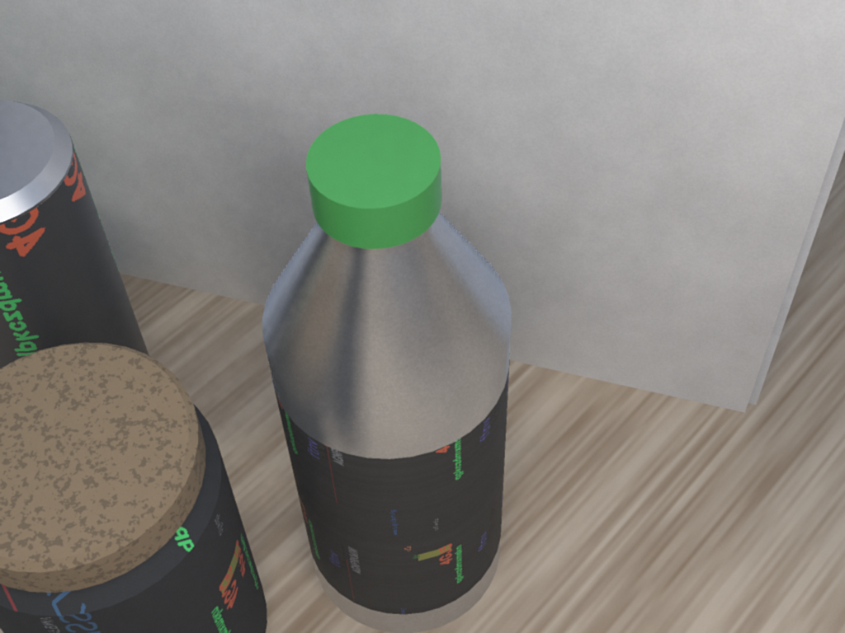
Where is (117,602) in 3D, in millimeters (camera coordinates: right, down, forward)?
(-75, 71, 288)

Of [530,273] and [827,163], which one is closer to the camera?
[827,163]

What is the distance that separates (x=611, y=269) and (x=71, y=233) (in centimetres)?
17.4

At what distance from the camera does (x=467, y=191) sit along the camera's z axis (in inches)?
15.16

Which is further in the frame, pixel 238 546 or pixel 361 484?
pixel 238 546

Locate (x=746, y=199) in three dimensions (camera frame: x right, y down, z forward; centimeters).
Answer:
(9.7, -3.5, 35.2)

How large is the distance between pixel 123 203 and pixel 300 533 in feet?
0.473

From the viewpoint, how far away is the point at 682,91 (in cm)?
32.8

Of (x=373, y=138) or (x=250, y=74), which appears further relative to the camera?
(x=250, y=74)

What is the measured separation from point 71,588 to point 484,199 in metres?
0.181

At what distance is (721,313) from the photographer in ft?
1.294

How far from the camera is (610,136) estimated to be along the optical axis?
0.349m

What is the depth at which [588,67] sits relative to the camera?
33.1 cm

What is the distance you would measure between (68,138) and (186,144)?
0.225 feet

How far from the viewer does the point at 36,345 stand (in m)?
0.366

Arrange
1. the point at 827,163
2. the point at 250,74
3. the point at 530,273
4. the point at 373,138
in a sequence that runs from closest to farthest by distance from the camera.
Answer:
the point at 373,138 < the point at 827,163 < the point at 250,74 < the point at 530,273

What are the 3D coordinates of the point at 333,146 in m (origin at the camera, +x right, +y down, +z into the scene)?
(-0.020, -0.038, 0.262)

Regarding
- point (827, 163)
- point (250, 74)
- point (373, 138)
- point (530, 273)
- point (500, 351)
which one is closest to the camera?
point (373, 138)

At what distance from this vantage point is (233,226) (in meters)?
0.437

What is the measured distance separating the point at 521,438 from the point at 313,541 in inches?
3.86

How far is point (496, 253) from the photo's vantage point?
40.5cm

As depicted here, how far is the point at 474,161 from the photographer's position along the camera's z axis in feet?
1.224

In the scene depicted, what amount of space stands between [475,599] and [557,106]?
0.162 m
